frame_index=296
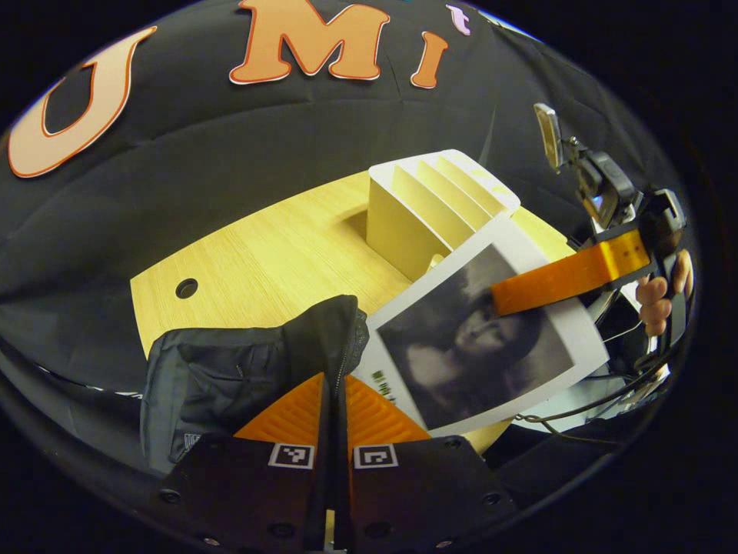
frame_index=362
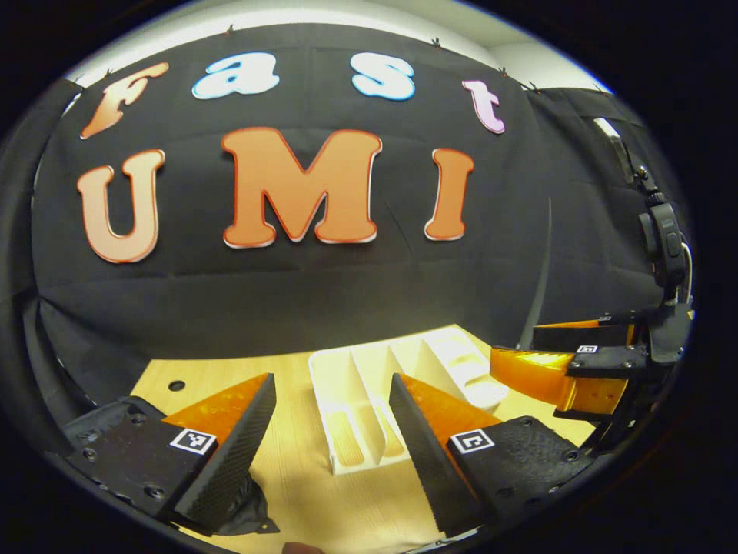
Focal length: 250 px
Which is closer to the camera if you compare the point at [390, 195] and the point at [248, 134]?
The point at [248, 134], it seems.
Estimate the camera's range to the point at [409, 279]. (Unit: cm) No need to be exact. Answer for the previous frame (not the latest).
Approximately 50 centimetres.
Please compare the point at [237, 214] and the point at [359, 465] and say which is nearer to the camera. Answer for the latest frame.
The nearer one is the point at [359, 465].
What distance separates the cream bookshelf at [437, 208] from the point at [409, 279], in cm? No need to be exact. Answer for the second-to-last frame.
Around 17 centimetres.
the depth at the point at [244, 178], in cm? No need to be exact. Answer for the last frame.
Somewhere near 38 centimetres.
